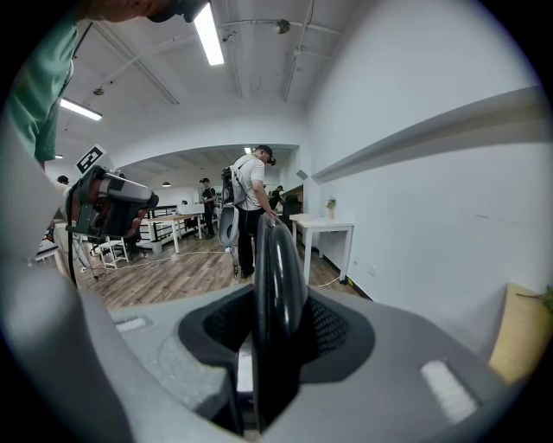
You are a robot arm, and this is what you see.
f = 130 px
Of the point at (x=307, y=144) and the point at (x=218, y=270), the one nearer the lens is the point at (x=218, y=270).
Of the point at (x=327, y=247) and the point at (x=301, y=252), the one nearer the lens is the point at (x=327, y=247).
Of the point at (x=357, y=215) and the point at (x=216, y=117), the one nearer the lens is the point at (x=357, y=215).
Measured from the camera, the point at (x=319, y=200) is 2.41 m away.
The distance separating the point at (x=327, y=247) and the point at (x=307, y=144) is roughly 2.04 m.
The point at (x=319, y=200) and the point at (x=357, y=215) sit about 1.12 m from each other.
